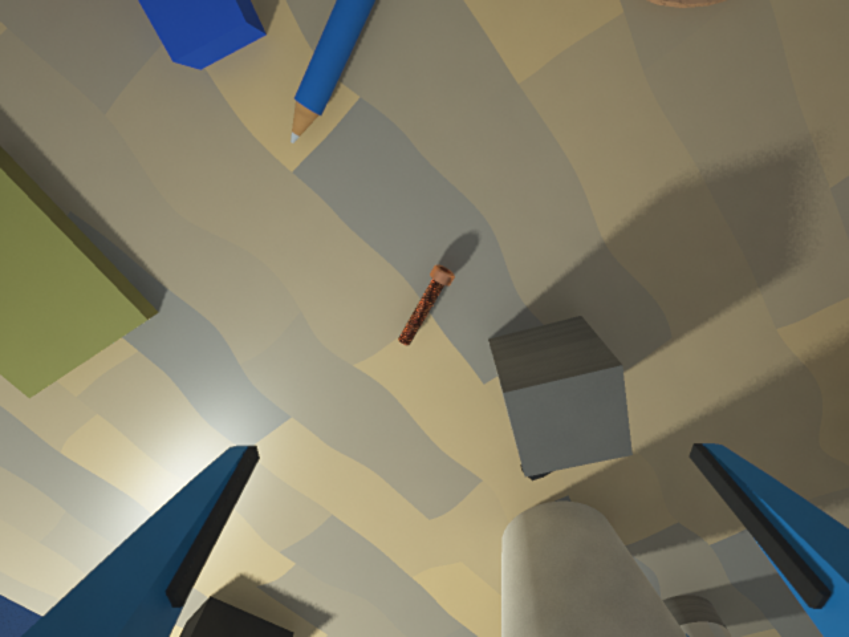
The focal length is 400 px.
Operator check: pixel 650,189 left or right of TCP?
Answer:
Right for pixel 650,189.
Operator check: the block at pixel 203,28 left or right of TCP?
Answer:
Left for the block at pixel 203,28.
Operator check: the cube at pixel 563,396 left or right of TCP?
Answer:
Right for the cube at pixel 563,396.
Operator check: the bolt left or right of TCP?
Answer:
Left for the bolt.
